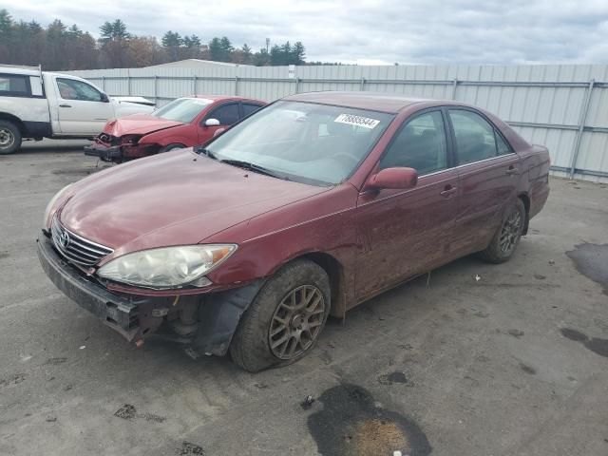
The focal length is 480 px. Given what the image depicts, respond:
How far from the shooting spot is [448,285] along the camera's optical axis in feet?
15.0

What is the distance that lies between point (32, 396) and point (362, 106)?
117 inches

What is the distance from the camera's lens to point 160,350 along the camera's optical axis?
3.16m

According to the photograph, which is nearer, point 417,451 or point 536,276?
point 417,451

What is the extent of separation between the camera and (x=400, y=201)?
349 cm

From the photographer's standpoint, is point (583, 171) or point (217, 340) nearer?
point (217, 340)

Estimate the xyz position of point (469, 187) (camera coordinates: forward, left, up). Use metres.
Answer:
(4.18, -1.43, 0.35)

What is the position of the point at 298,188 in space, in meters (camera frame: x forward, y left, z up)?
(3.12, 0.03, 0.25)

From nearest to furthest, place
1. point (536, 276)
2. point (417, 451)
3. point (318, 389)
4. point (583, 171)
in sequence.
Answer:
point (417, 451) < point (318, 389) < point (536, 276) < point (583, 171)

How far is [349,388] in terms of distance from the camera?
2.90 metres

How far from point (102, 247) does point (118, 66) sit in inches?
2951

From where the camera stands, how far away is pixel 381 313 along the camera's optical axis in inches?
154

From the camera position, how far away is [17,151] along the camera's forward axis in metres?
11.2

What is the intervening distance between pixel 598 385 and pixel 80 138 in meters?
11.8

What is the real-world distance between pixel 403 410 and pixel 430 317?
1.30 m

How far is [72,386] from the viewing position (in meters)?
2.75

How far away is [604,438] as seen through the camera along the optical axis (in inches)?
103

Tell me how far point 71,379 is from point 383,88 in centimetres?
1250

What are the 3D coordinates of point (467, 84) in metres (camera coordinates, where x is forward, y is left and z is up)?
(12.35, -4.17, 3.67)

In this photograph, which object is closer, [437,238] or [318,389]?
[318,389]

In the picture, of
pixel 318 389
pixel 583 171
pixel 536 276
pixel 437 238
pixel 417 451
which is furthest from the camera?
pixel 583 171

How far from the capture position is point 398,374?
10.1ft

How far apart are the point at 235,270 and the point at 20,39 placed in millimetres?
84403
